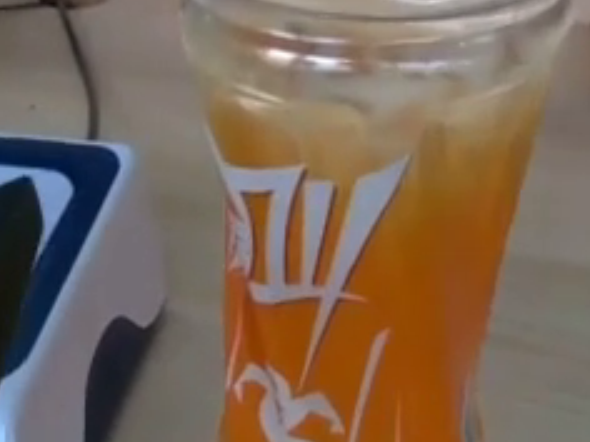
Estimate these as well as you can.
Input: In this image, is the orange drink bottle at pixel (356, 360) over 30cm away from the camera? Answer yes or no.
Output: No
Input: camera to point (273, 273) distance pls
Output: From the viewpoint of this photo, point (273, 273) is 14.3cm away.
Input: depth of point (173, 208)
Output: From the viewpoint of this photo, point (173, 208) is 34.9cm away.
